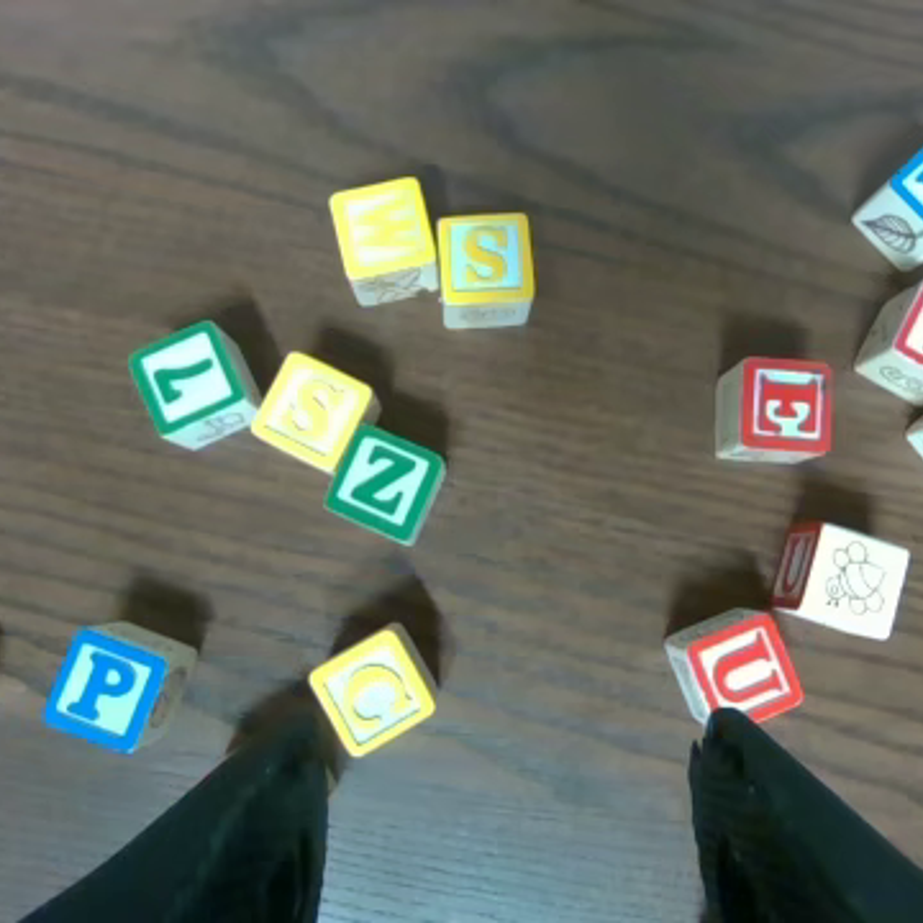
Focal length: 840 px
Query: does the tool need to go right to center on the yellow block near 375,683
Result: No.
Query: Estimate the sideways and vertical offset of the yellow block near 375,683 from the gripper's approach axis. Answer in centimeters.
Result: Left: 3.9 centimeters and down: 10.1 centimeters.
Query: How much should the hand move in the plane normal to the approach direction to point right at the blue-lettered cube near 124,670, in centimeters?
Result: Left: 11.5 centimeters and down: 9.6 centimeters.
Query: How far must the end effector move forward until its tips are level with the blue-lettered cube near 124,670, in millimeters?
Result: About 127 millimeters.
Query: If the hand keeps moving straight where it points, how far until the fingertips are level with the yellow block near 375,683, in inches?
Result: About 5.0 inches.
